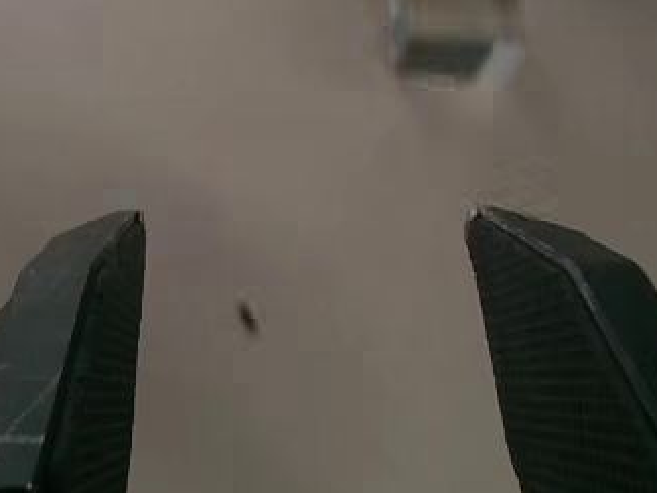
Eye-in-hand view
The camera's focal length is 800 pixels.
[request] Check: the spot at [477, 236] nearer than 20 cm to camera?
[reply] yep
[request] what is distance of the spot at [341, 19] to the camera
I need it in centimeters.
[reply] Looks like 20.0 cm.
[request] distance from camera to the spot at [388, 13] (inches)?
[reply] 7.9 in or so.
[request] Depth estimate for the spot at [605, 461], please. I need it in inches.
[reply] About 2.8 in.
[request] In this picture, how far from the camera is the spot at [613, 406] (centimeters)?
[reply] That's 6.9 cm.
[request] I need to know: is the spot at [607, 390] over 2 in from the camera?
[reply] yep
